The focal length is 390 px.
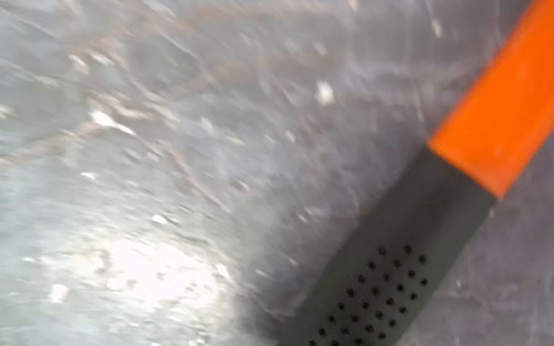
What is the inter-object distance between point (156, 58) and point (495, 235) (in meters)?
0.105

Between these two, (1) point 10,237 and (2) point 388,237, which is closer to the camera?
(2) point 388,237

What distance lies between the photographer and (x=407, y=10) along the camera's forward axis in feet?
0.332

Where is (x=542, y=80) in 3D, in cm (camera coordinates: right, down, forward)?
(6.4, -2.1, 9.4)

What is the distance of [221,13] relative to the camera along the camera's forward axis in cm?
10.7

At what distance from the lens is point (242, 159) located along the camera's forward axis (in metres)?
0.112

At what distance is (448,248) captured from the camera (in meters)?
0.100

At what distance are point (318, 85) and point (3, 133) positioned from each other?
0.095 m

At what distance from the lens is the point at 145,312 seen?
123 millimetres

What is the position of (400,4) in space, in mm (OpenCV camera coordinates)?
(32, -40, 101)

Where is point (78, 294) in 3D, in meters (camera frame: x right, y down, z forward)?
(-0.063, 0.036, 0.124)

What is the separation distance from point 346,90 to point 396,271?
4.7 cm

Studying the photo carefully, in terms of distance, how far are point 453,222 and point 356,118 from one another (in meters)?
0.036

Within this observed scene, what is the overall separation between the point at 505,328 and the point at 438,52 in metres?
0.075

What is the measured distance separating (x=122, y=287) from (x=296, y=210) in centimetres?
6.0

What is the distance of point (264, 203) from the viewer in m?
0.113

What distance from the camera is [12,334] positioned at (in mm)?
129

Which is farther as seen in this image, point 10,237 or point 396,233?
point 10,237

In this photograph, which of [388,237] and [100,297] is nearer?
[388,237]

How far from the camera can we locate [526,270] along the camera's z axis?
10.7 centimetres

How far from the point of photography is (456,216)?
98mm
